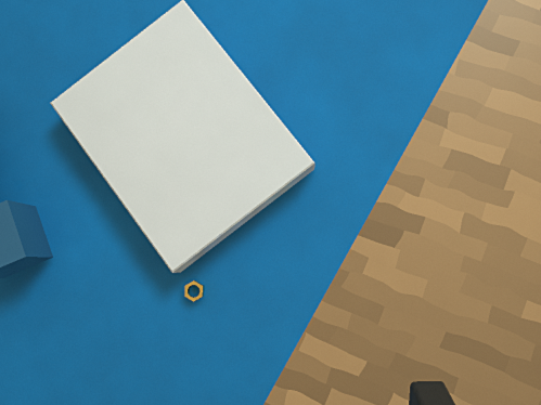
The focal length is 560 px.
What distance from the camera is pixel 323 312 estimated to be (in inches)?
11.87

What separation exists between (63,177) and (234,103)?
10.9cm

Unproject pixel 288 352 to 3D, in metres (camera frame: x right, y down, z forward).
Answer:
(0.010, 0.079, 0.300)

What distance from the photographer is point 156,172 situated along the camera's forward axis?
0.964 ft

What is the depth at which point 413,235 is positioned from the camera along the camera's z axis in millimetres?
303

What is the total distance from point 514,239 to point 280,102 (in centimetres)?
14.3

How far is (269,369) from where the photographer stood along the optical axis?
0.30m

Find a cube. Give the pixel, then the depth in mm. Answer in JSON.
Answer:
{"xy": [2, 240], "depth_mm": 284}

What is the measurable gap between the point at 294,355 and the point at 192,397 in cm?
5.9

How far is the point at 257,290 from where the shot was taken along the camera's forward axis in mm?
304

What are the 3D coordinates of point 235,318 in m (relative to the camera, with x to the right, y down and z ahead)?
(-0.019, 0.063, 0.304)

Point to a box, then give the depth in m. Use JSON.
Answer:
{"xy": [182, 136], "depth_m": 0.295}

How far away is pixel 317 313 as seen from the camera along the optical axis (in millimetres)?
302

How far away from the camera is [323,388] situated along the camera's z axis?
297 millimetres

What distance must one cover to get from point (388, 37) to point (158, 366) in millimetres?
220

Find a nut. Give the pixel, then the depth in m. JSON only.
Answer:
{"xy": [188, 290], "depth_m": 0.303}

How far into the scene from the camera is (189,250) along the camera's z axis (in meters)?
0.29
